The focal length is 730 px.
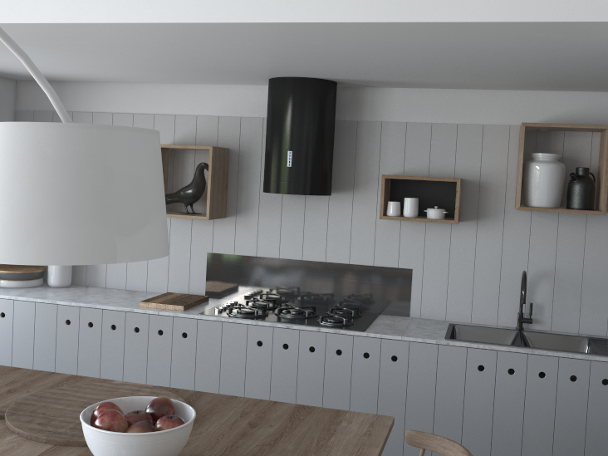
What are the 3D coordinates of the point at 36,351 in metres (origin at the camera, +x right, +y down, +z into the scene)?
(-1.65, 0.76, 4.55)

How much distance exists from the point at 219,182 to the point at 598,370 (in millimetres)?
2435

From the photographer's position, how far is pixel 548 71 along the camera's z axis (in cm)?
350

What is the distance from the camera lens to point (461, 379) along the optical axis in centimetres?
390

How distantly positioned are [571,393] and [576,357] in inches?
7.3

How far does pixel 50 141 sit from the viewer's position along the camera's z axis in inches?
58.4

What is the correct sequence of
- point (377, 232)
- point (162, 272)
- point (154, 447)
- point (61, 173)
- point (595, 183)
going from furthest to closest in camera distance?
1. point (162, 272)
2. point (377, 232)
3. point (595, 183)
4. point (154, 447)
5. point (61, 173)

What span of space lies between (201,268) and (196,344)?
708 mm

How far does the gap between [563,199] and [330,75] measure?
5.06 ft

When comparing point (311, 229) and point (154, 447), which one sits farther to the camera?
point (311, 229)

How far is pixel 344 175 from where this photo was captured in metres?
4.58

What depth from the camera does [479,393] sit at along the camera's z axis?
388cm

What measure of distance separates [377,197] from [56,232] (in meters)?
3.21

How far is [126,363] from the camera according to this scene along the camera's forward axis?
4399 millimetres

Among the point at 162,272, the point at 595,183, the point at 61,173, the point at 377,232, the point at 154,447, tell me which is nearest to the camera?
the point at 61,173

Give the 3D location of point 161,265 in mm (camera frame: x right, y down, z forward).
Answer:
(-953, 249, 4926)

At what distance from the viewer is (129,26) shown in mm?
2906

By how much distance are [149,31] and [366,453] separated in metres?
1.85

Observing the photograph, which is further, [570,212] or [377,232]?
[377,232]

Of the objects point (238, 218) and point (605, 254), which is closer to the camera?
point (605, 254)

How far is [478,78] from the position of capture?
3.88 metres

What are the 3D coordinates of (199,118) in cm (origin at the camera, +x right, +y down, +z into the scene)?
(-69, -72, 480)

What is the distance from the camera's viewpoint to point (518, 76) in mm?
3747
